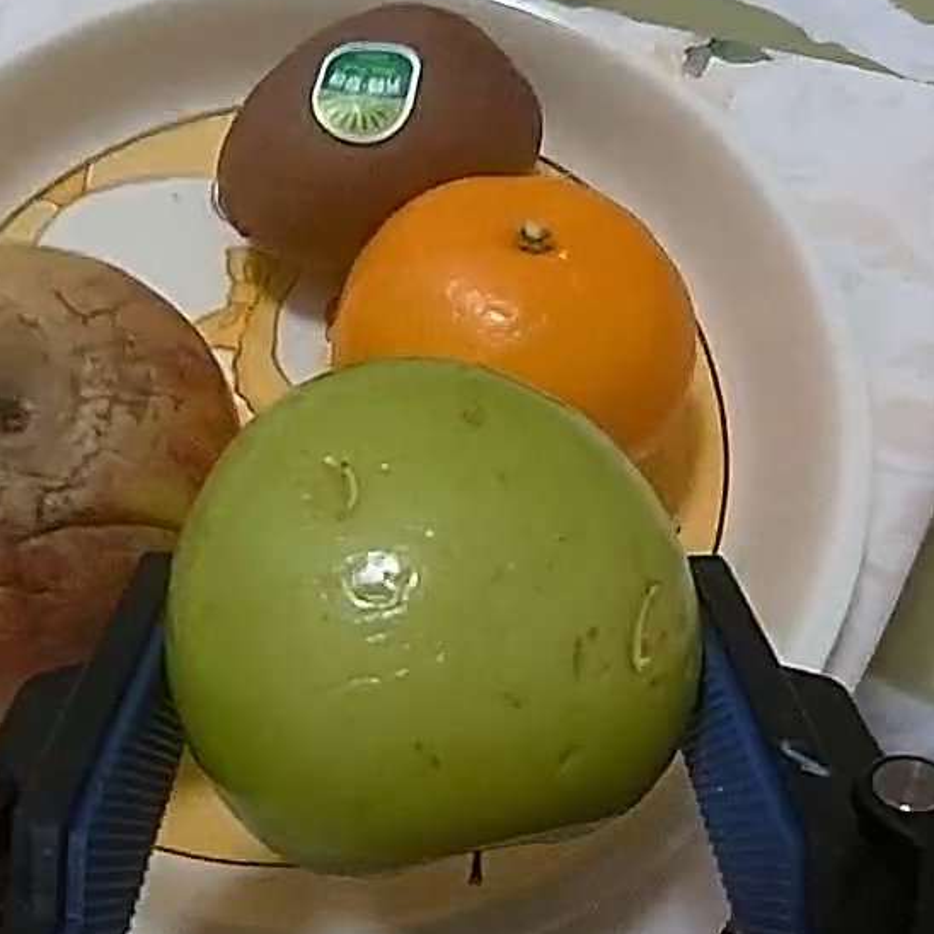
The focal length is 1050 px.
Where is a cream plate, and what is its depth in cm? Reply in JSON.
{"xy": [86, 144], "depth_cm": 22.5}
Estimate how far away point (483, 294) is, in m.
0.153
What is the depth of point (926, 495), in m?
0.180
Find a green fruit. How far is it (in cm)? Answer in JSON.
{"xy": [426, 597], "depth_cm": 8.7}
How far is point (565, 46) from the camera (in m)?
0.212
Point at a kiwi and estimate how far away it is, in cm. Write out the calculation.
Position in the image: (399, 104)
Opposite edges: (220, 209), (507, 56)
Apparent span = sqrt((507 - 220)^2 + (209 - 56)^2) = 325 px
Physical span ≈ 6.2 cm
Distance = focal length * physical span / apparent span = 1050 * 6.2 / 325 = 20.0 cm
